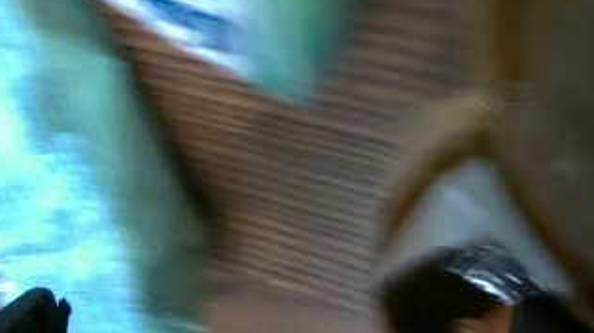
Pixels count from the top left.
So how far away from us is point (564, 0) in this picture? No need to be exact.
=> Around 10 cm
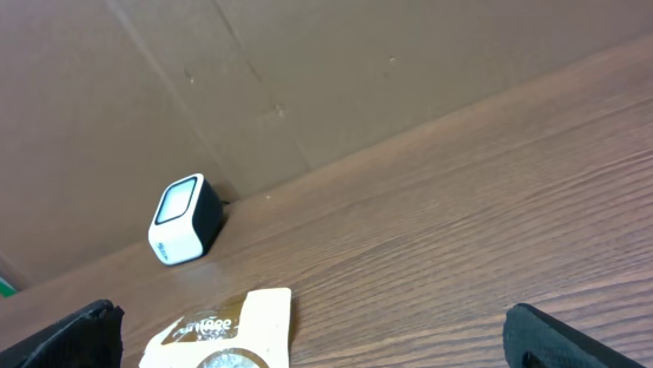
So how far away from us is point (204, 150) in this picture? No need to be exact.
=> Around 66 cm
